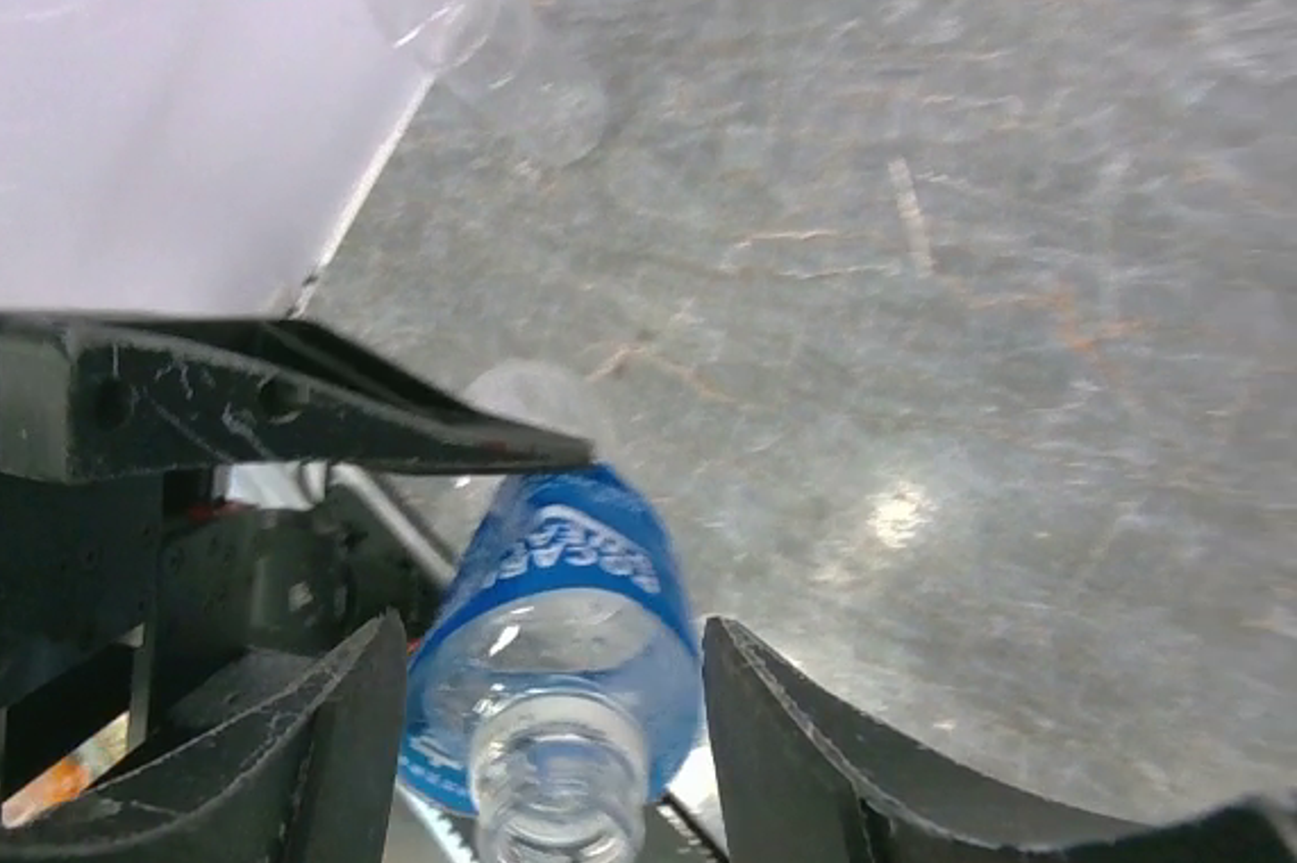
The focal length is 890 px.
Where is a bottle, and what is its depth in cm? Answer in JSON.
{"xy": [557, 664], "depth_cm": 16.3}
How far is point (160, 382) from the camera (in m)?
0.14
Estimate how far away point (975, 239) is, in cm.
42.9
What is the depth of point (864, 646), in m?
0.43
